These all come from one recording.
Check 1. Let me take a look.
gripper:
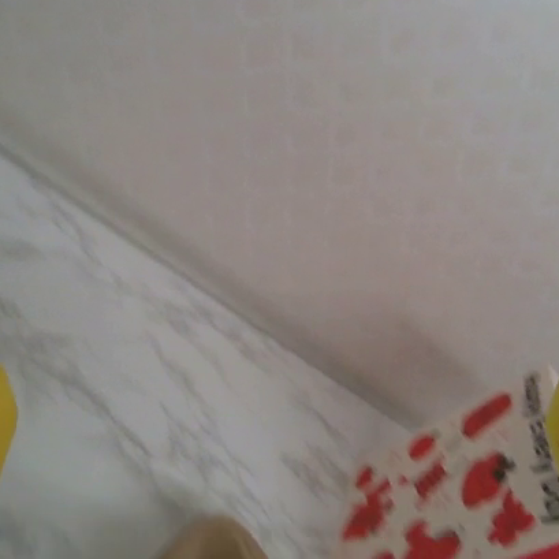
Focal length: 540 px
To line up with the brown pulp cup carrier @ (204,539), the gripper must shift left.
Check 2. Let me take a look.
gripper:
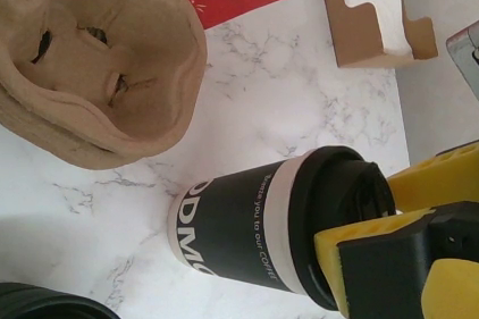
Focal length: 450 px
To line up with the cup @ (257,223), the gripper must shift right.
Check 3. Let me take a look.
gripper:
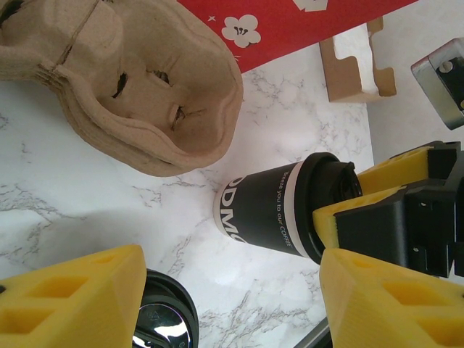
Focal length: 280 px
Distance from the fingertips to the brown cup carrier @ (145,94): 15.3 cm.
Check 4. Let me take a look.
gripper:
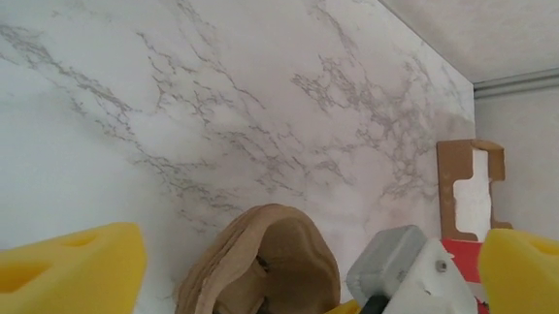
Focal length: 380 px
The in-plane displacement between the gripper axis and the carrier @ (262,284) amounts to 3.7 cm to the left and 16.1 cm down.
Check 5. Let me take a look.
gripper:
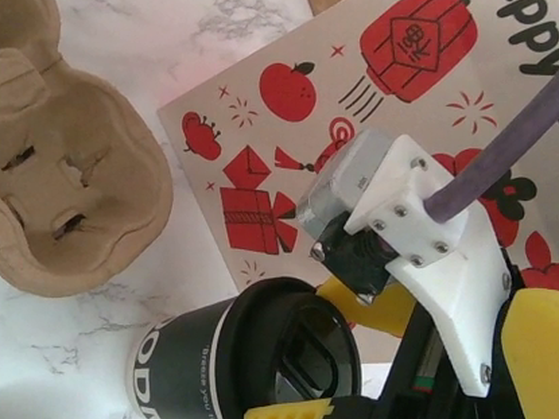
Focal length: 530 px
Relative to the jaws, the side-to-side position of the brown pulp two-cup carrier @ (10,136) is 11.9 cm to the left.
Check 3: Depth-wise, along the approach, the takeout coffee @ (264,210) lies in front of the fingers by 11.4 cm.
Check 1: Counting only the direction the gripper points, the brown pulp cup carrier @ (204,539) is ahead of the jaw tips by 15.2 cm.
